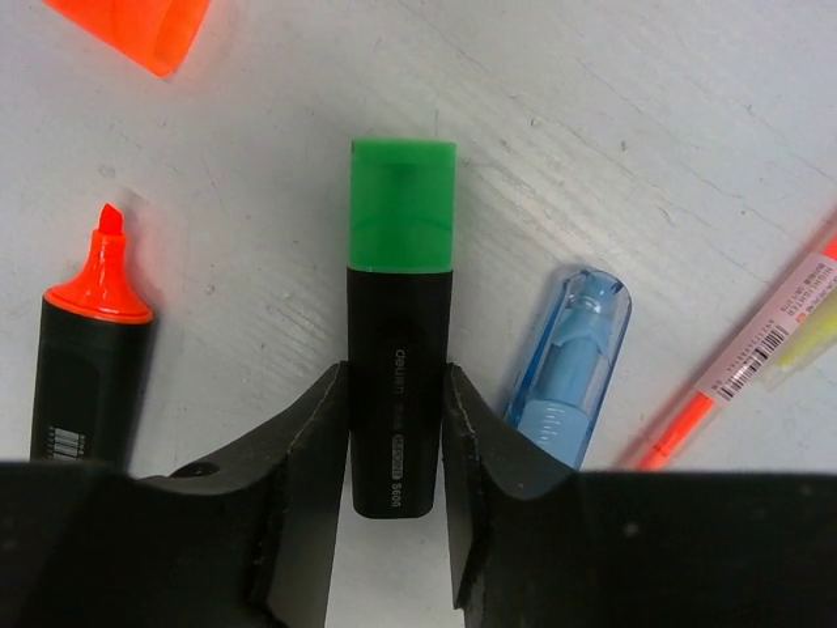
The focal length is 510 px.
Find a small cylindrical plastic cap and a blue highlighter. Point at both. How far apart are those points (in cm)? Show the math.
Small cylindrical plastic cap: at (402, 177), depth: about 12.1 cm
Blue highlighter: at (559, 389), depth: about 13.9 cm
Gap across the image: about 6.7 cm
Depth gap = 13.9 - 12.1 = 1.8 cm
Straight-line distance = sqrt(gap across the image^2 + depth gap^2) = sqrt(6.7^2 + 1.8^2) = 6.9 cm
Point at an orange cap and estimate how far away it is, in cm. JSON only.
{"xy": [152, 32], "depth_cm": 12.1}
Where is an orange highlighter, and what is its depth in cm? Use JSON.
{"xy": [812, 281], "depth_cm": 14.0}
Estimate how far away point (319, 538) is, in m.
0.097
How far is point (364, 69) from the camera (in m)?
0.131
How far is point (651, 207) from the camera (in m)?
0.139
